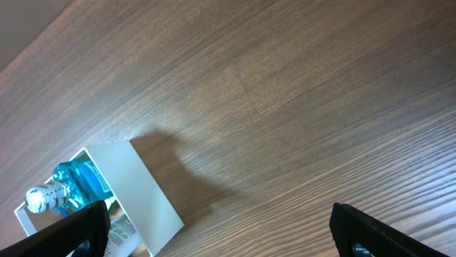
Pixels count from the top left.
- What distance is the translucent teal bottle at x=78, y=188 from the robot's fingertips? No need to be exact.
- 0.29 m
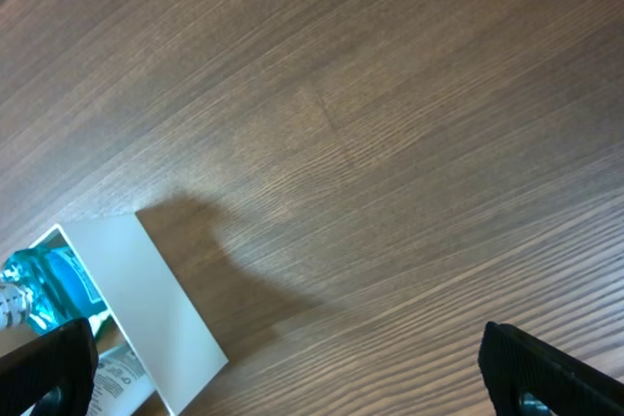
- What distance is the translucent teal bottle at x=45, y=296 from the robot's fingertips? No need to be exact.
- 0.29 m
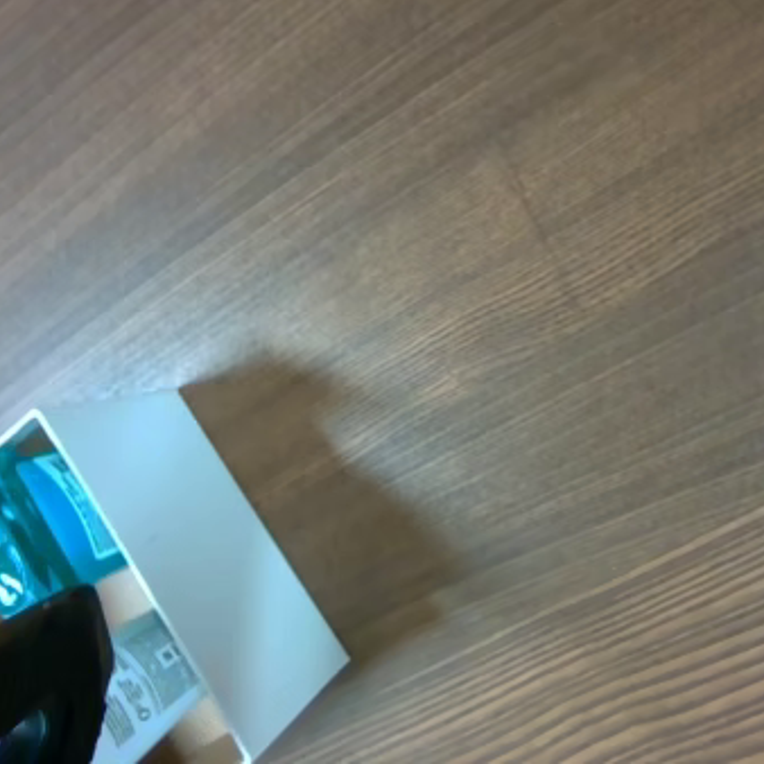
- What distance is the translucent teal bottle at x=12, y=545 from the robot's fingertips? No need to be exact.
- 0.29 m
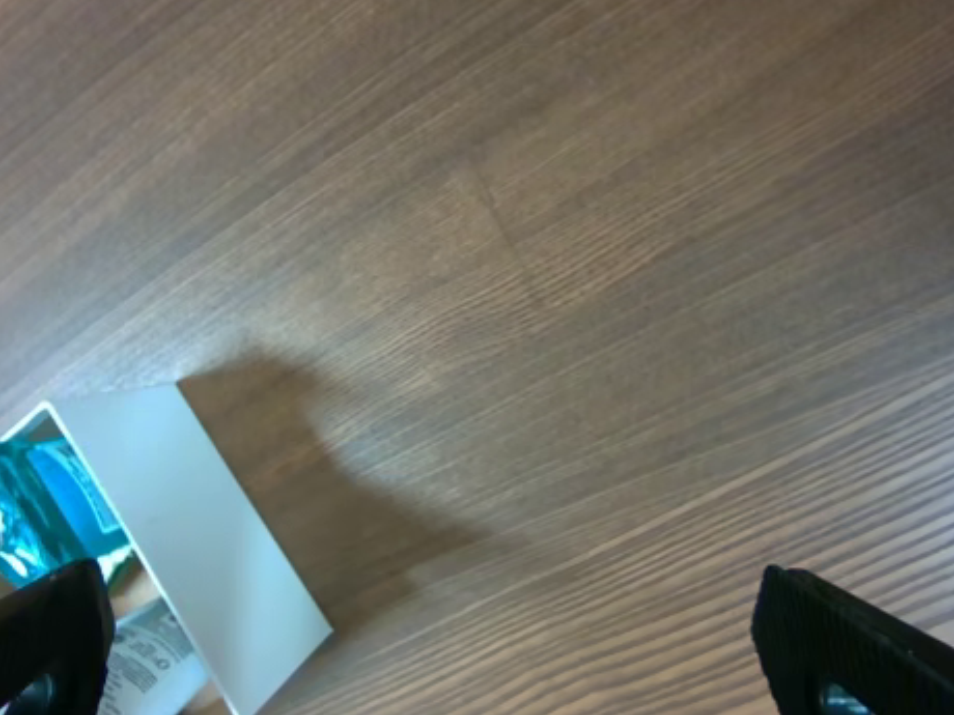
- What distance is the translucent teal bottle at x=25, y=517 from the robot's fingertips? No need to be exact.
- 0.29 m
